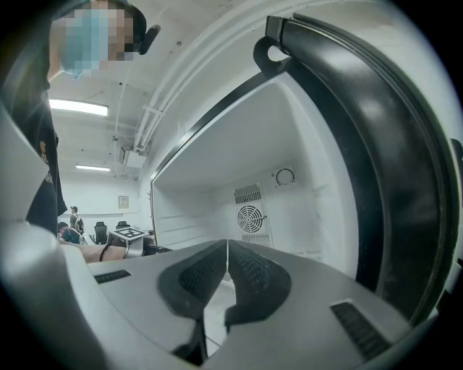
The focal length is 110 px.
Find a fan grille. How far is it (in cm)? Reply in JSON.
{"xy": [251, 217], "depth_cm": 30.2}
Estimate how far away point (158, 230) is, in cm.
26.2
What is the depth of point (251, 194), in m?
0.32
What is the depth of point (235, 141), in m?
0.17
